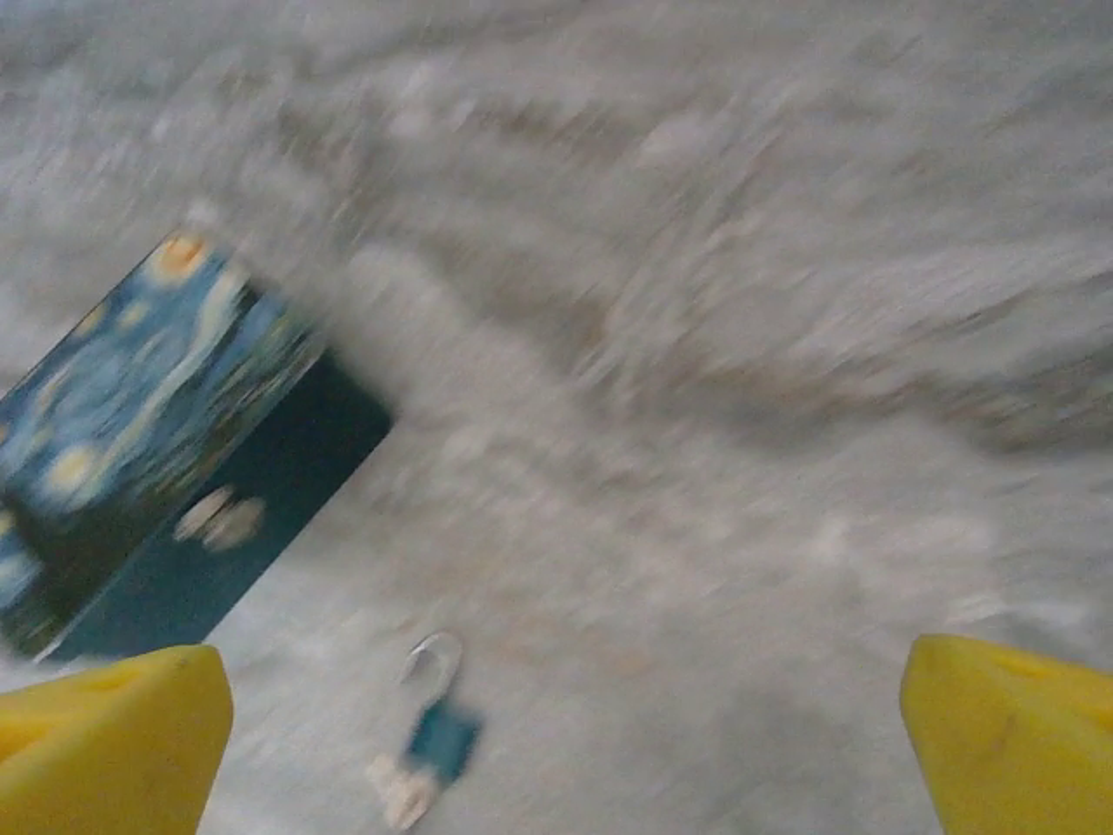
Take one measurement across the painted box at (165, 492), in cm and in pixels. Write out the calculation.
True span: about 14.1 cm
Edges: (38, 365), (253, 580)
Span in the image = sqrt((253 - 38)^2 + (580 - 365)^2) = 304 px
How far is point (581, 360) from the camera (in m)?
0.332
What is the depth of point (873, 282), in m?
0.309
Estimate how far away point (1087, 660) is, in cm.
23.4
